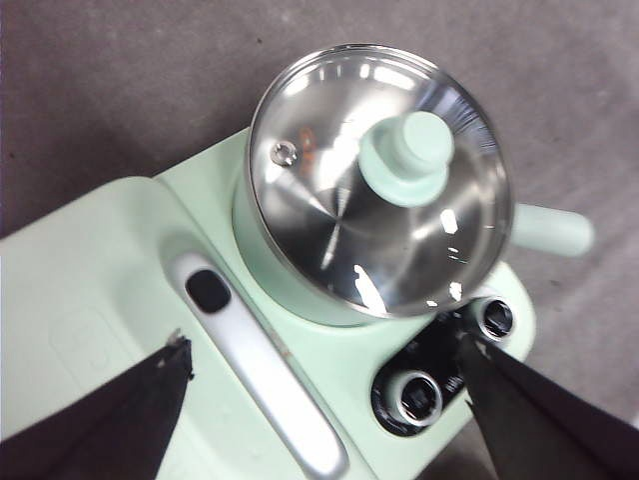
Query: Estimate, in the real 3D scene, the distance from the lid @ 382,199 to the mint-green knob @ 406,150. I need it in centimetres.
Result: 3.0
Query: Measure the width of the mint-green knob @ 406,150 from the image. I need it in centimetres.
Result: 4.4
